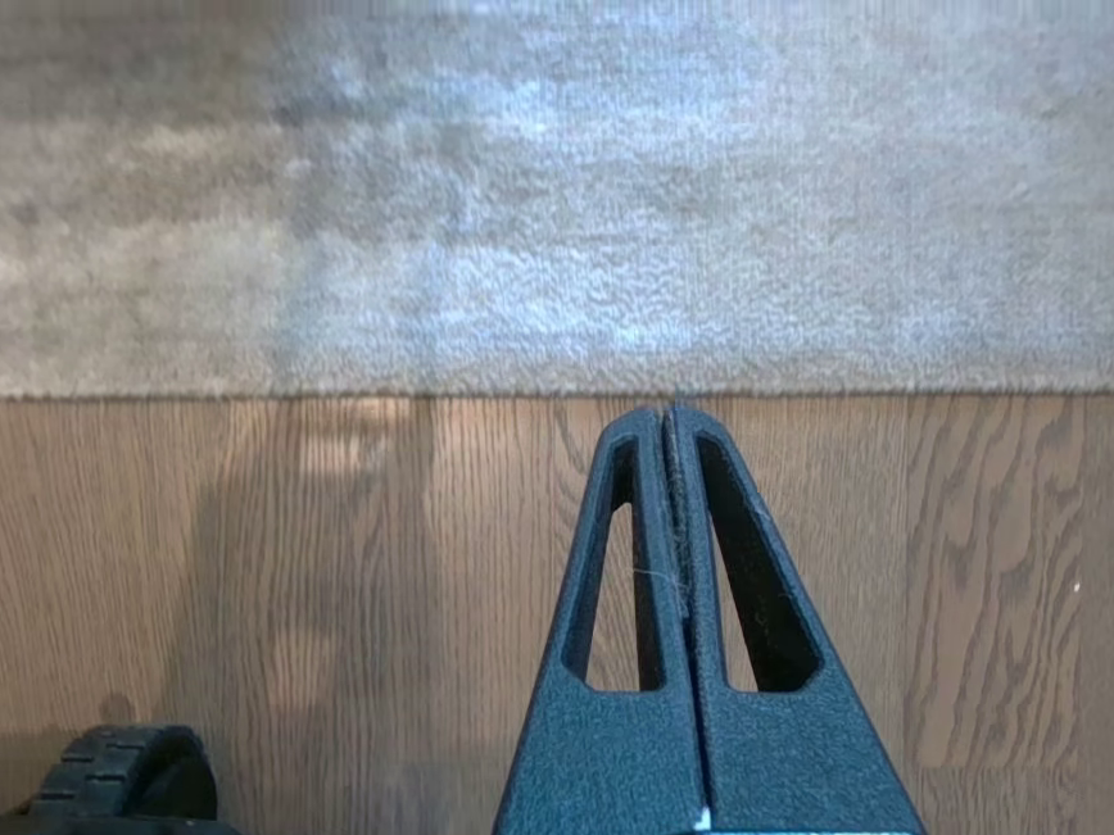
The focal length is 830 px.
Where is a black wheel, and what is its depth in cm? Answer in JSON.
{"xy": [134, 771], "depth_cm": 50.7}
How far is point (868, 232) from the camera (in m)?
0.571
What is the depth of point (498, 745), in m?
0.599
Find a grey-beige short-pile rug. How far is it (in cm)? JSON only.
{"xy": [253, 196], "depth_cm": 58.1}
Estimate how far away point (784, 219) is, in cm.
57.2
